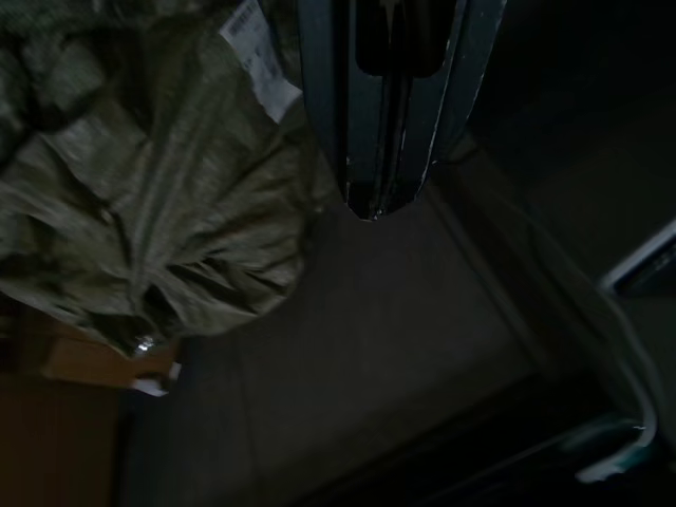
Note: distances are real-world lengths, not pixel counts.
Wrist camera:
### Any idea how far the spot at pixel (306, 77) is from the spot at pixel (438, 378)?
About 0.508 m.

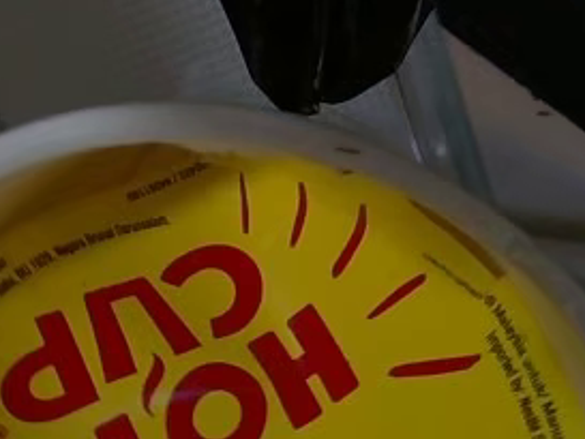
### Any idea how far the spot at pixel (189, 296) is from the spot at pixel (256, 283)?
About 0.008 m.

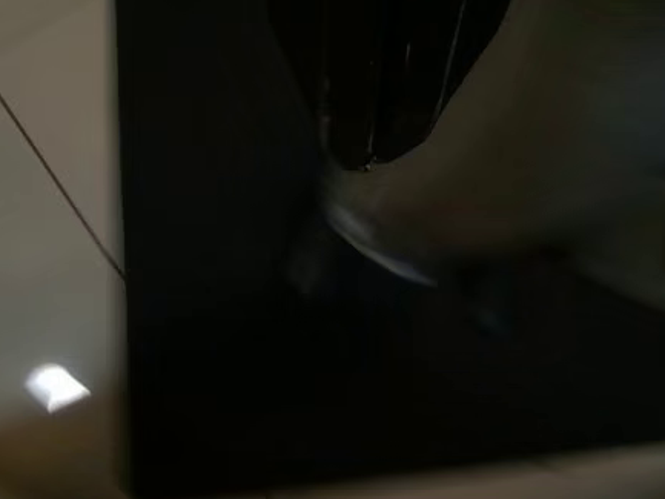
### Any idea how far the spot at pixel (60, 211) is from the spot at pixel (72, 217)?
About 0.014 m.

